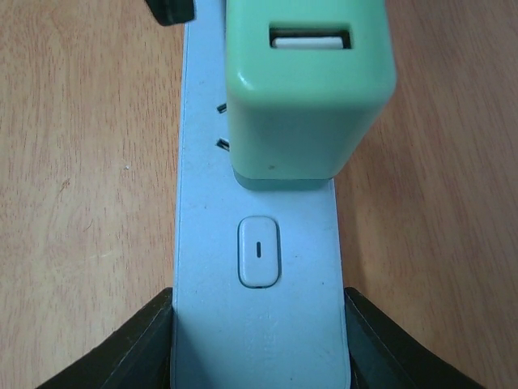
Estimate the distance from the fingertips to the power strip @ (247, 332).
18 mm
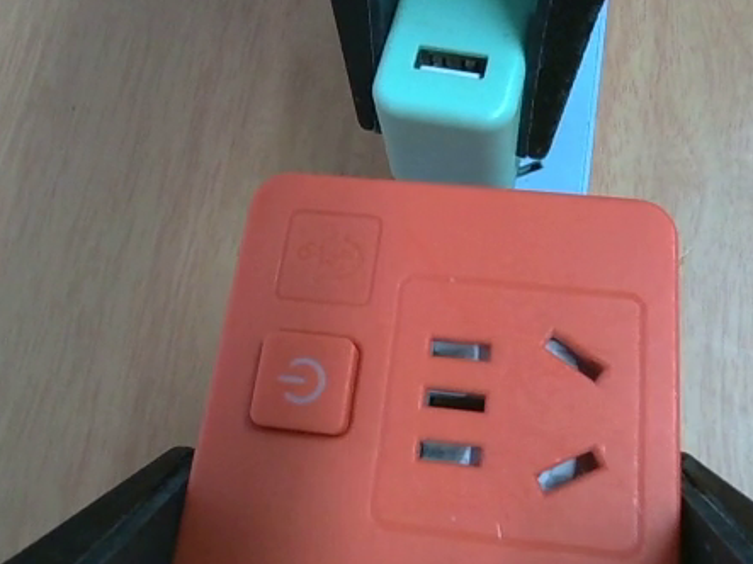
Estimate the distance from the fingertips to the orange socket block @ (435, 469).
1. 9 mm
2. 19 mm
2.
